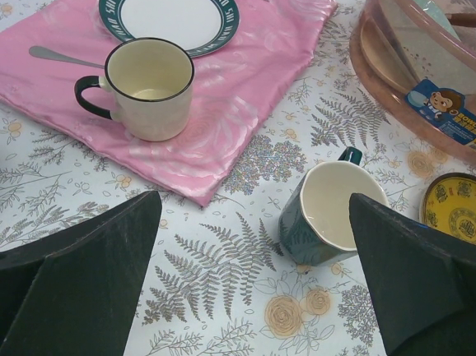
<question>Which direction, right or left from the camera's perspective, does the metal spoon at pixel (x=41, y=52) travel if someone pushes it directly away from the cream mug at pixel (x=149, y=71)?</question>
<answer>left</answer>
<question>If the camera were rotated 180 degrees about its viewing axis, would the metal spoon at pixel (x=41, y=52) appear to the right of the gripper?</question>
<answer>yes</answer>
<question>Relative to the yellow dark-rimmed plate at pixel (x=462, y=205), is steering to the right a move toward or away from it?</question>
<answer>toward</answer>
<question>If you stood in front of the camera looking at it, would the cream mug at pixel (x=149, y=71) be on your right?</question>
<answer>yes</answer>
